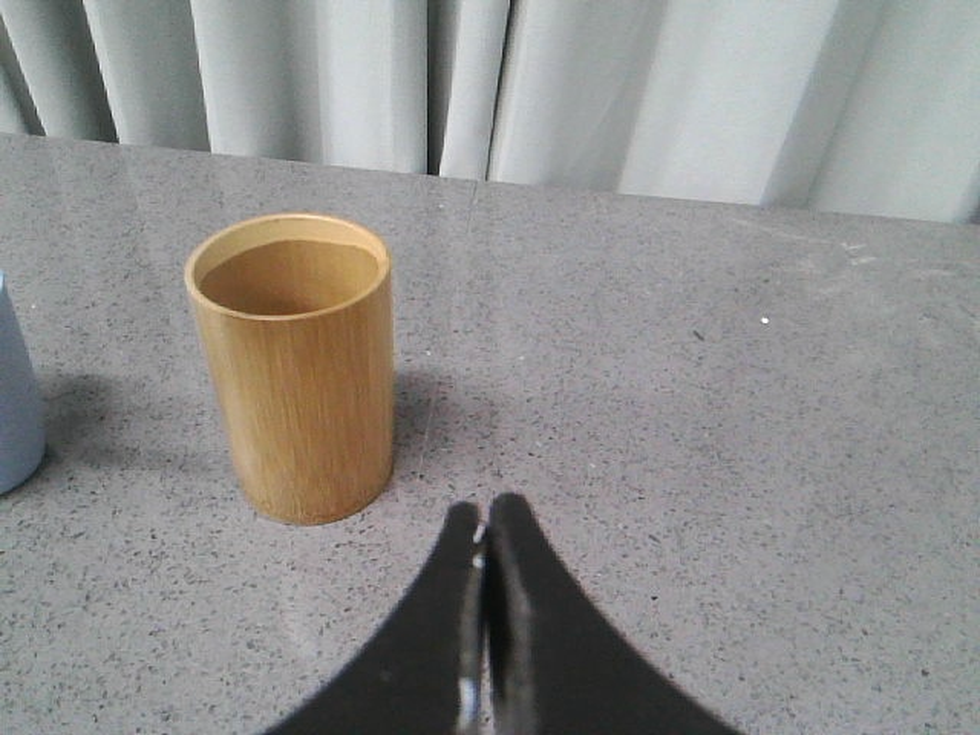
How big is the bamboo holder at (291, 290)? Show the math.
Actual span ≈ 14.4 cm
Edge pixels: (285, 214), (297, 522)
Span in pixels = √((297 − 285)² + (522 − 214)²) = 308 px
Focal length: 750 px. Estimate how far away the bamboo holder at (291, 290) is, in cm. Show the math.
Depth = focal length × actual span ÷ span in pixels = 750 × 14.4 ÷ 308 = 35.1 cm
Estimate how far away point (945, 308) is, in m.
0.546
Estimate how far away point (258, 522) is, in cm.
36.5
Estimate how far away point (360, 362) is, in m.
0.312
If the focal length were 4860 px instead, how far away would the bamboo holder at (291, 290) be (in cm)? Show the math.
Depth = focal length × actual span ÷ span in pixels = 4860 × 14.4 ÷ 308 = 227.2 cm
